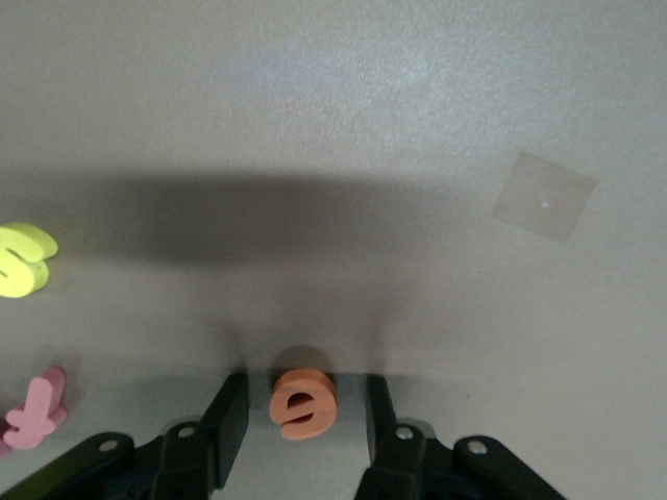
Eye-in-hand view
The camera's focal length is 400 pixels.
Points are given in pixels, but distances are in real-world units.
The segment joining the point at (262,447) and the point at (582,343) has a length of 13.2 cm.
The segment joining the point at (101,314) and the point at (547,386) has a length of 17.2 cm.
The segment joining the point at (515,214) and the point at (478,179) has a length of 1.8 cm.
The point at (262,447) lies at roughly 16.2 cm from the camera.
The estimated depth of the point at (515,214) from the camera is 14.0 cm.
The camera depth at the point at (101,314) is 14.7 cm.
